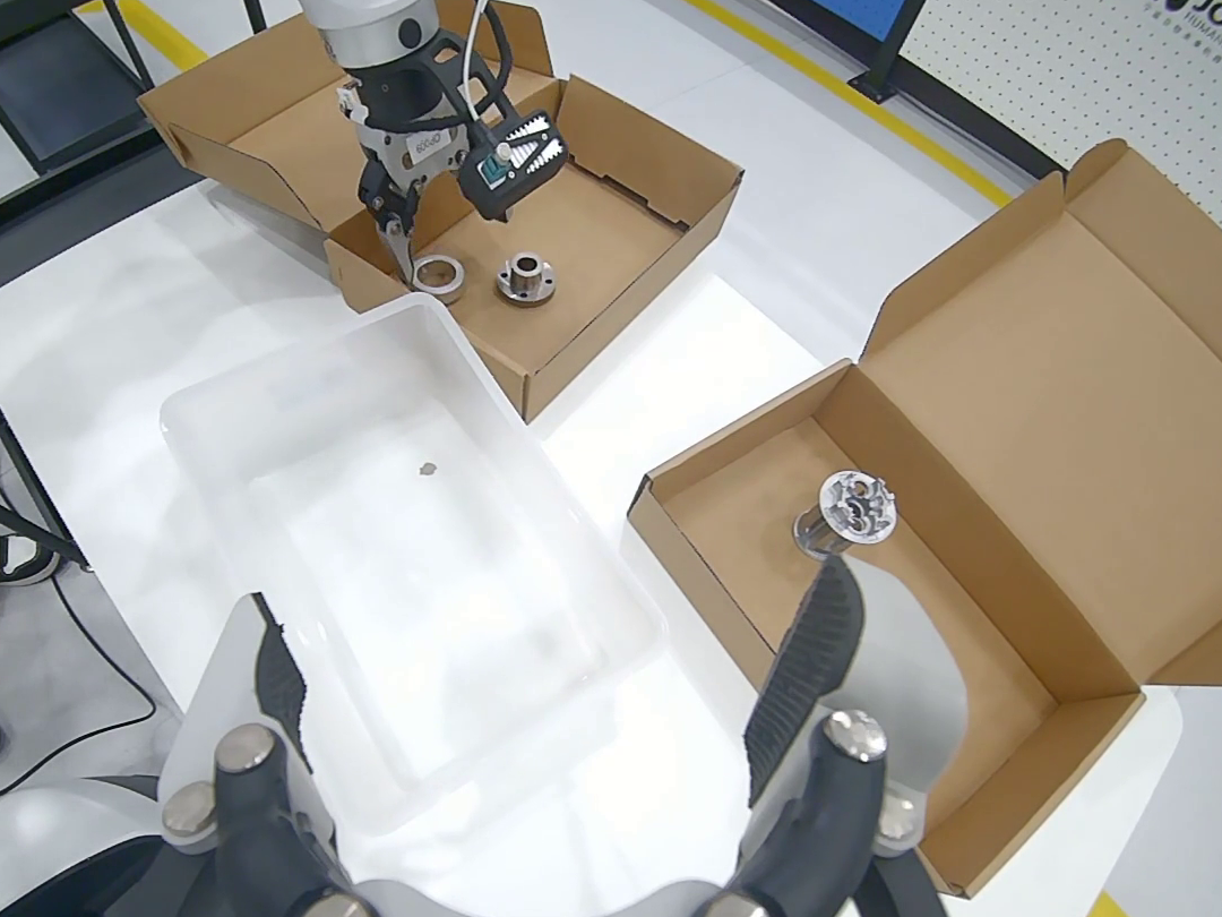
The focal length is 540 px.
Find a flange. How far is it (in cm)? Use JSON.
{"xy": [523, 280], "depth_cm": 48.0}
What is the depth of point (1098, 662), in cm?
36.3
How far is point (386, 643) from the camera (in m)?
0.384
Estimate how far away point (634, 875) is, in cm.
35.0
